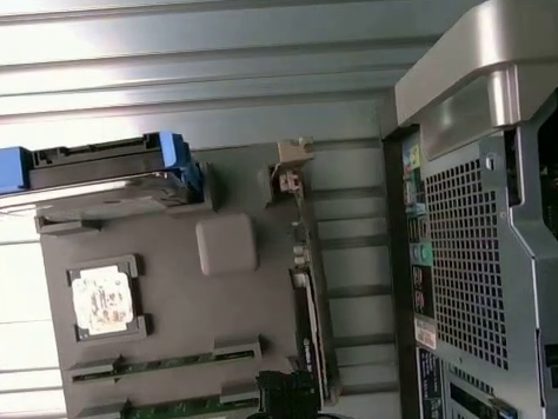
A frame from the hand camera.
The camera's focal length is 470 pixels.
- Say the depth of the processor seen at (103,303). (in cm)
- 33.7 cm
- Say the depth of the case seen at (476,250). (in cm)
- 26.1 cm
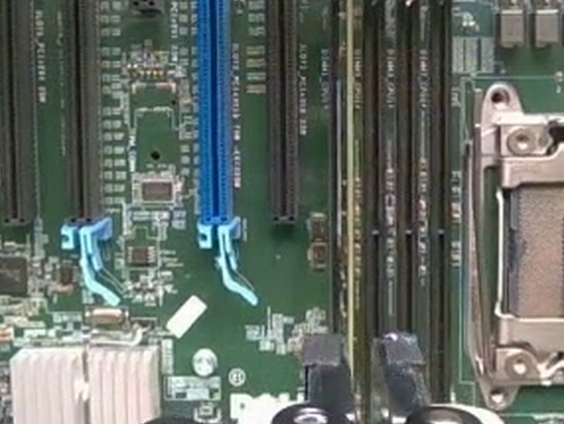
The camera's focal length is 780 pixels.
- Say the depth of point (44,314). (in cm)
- 25.4 cm
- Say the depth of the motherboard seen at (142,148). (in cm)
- 24.3 cm
